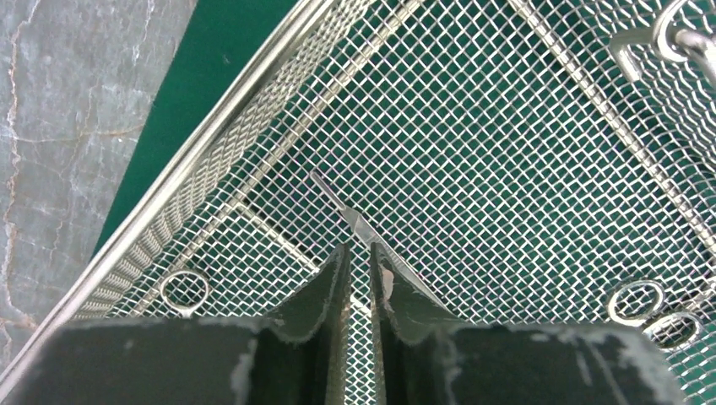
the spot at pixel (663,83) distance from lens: 14 centimeters
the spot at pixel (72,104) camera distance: 17 centimeters
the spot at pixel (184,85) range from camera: 16 centimeters
